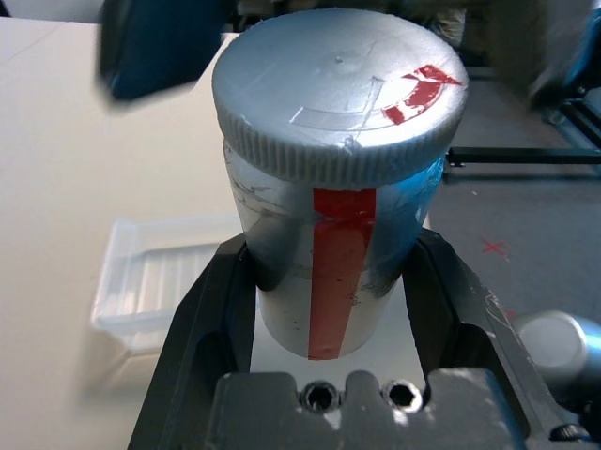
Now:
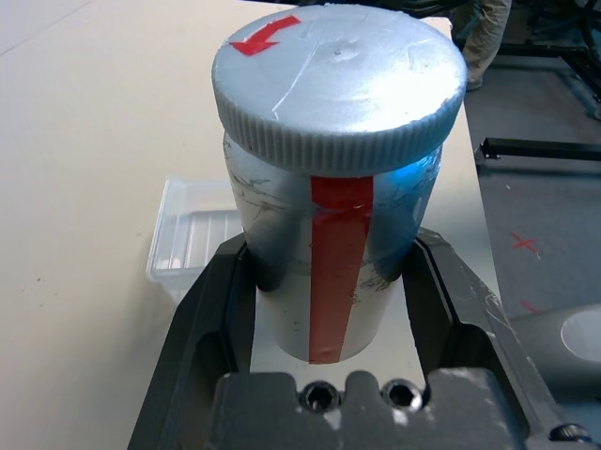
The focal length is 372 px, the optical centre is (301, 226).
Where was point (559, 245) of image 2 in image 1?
[525, 247]
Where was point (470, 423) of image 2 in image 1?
on the gripper
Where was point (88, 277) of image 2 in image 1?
[34, 330]
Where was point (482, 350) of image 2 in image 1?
on the gripper
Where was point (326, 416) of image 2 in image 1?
on the gripper
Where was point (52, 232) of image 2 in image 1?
out of view
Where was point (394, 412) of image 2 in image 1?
on the gripper
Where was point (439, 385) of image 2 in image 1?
on the gripper
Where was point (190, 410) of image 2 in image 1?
on the gripper
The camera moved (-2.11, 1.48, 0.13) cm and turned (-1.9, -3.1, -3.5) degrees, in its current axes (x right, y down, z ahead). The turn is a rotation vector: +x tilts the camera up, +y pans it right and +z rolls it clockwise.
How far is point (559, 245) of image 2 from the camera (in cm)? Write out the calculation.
In image 1: (525, 247)
Lens distortion: small
With the camera's turn undone = (525, 247) rotated by (1.9, 3.1, 3.5) degrees = (551, 250)
Shift in x = 551 - 559 = -8 px, too small to triangulate
Depth by eye ≈ 110.7 cm
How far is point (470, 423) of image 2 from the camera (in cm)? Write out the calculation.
In image 1: it moves with the camera, so can't triangulate
Depth by eye ≈ 5.5 cm
